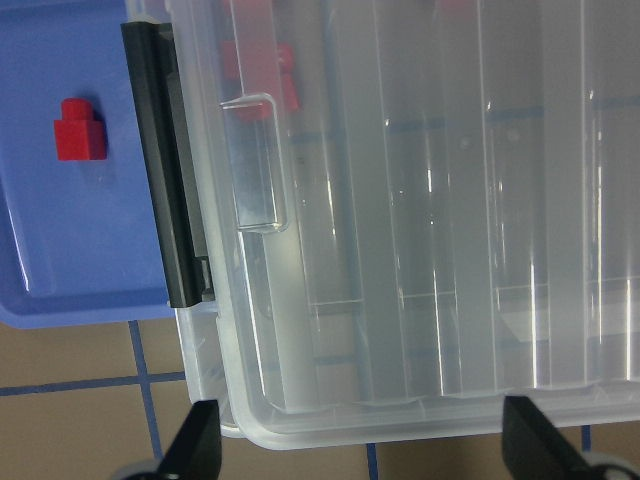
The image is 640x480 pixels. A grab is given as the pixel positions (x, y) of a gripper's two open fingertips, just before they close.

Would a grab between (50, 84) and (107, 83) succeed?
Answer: No

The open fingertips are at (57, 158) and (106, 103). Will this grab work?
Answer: Yes

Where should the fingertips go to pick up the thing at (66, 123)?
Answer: [[78, 86], [89, 171]]

